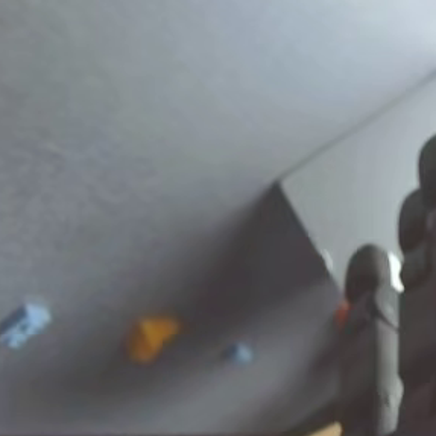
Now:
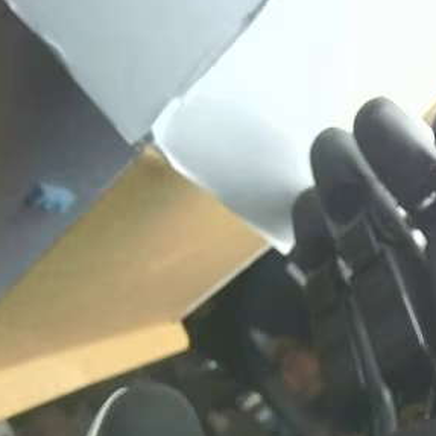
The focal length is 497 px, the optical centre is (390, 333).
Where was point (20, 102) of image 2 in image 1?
[260, 299]
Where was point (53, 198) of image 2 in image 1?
[242, 354]
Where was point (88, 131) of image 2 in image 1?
[283, 317]
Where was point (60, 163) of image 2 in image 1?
[256, 333]
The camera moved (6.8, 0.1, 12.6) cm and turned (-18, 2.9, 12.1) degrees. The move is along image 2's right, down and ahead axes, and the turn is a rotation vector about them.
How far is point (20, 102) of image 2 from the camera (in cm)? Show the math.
In image 1: (260, 299)
Lens distortion: too large to triangulate
Depth by eye ~ 31.2 cm
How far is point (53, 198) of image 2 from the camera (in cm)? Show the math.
In image 1: (242, 354)
Lens distortion: small
Corrected for the turn = (242, 354) rotated by (18, -2.9, -12.1) degrees = (201, 230)
Parallax in x = 201 - 53 = 148 px
Pixels from centre = 201 - 390 = -189 px
Depth = (focal length * move right - pixels from centre * move ahead) / parallax = (497 * 6.8 - (-189) * 12.6) / 148 = (3379.6 - (-2381.4)) / 148 = 5761 / 148 = 38.9 cm
